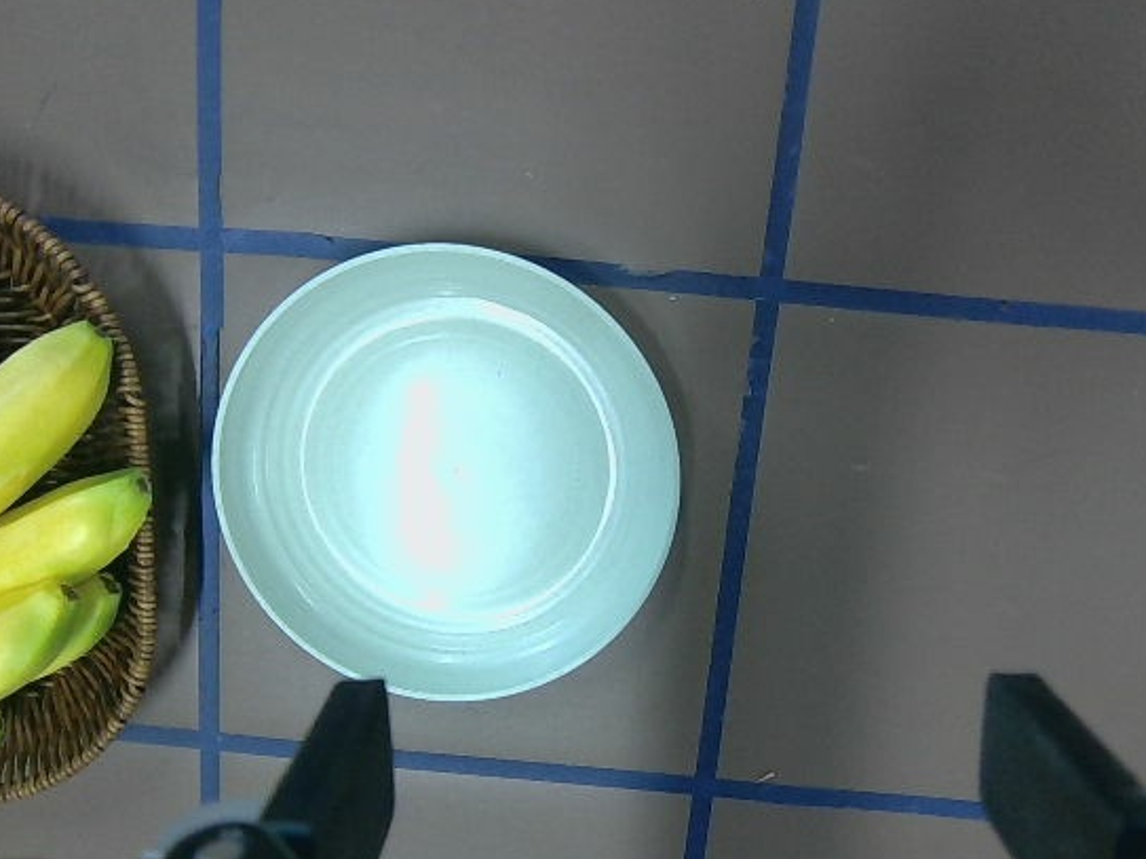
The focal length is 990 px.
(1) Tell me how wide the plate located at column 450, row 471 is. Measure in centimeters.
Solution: It's about 19.6 cm across.
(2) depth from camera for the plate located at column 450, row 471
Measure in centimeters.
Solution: I'd say 43.3 cm.
